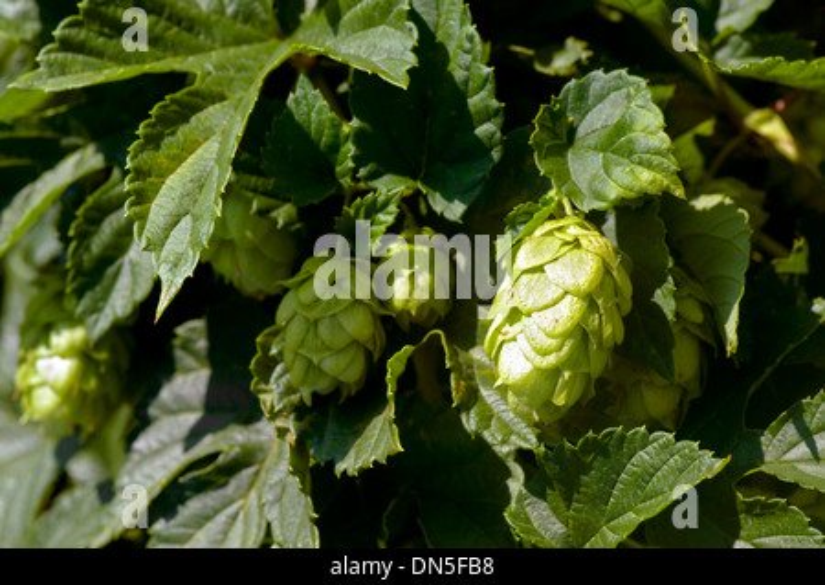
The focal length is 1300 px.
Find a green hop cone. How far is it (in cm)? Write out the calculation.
Pixel: (558, 318)
Edges: (532, 420), (582, 220)
Span in pixels = sqrt((582 - 532)^2 + (420 - 220)^2) = 206 px
Real span ≈ 3.9 cm
Depth = focal length * real span / span in pixels = 1300 * 3.9 / 206 = 24.6 cm
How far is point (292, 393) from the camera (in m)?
0.278
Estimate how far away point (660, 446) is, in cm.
25.1
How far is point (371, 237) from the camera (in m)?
0.266
